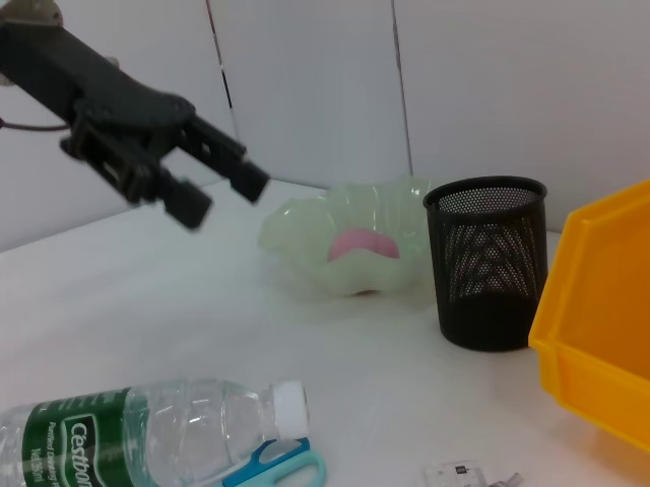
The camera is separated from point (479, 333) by 42.7cm.
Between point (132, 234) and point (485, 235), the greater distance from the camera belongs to point (132, 234).
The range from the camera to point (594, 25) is 51.5cm.
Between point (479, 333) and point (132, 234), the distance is 54.5cm.
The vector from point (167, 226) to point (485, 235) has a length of 54.2cm.
